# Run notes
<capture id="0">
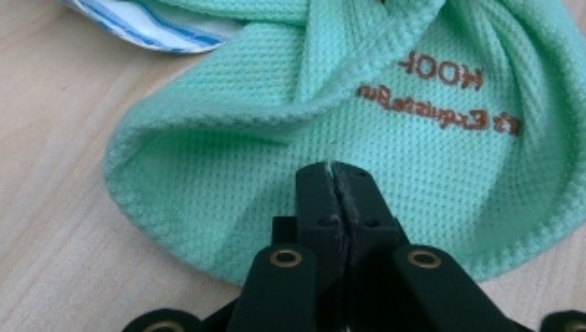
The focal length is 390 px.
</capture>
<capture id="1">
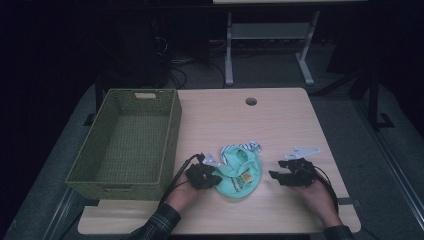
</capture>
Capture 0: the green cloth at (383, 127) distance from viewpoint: 0.119 m
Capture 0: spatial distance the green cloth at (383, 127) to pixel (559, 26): 0.069 m
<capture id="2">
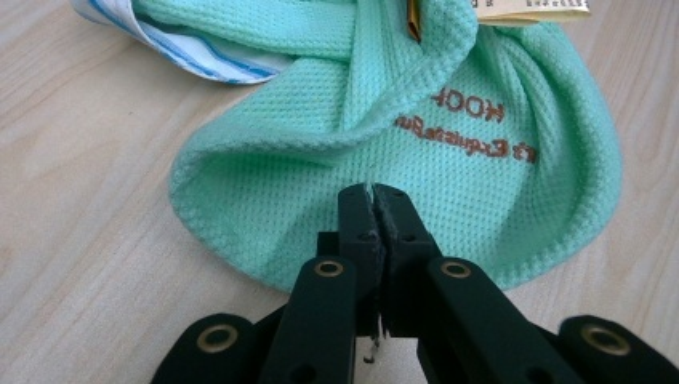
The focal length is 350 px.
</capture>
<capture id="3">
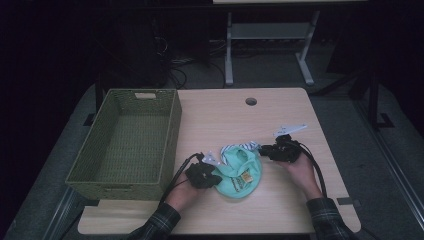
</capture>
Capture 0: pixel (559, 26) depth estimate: 0.127 m
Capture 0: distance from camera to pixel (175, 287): 0.104 m
